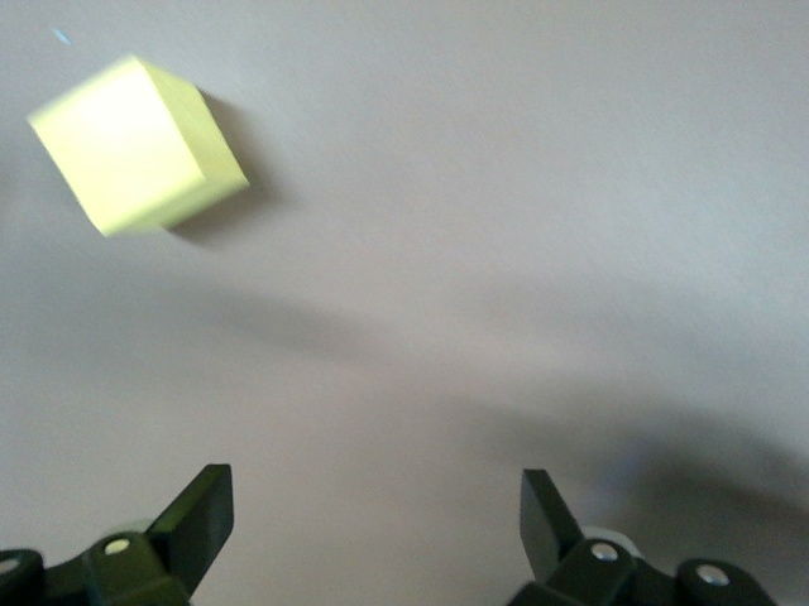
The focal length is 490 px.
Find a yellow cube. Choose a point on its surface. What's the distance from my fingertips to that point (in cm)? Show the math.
Where the fingertips would meet: at (377, 493), depth ≈ 16.4 cm
Yellow cube: at (135, 144), depth ≈ 23.4 cm
Ahead = object depth - fingertip depth = 23.4 - 16.4 = 7.0 cm
Right of the fingertips ≈ -12.1 cm
Down from the fingertips ≈ -14.1 cm
Distance = √(ahead² + right² + down²) = √(7.0² + (-12.1)² + (-14.1)²) = 19.9 cm
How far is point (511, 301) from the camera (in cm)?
30.2
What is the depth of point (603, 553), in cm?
10.4
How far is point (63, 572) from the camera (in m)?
0.102
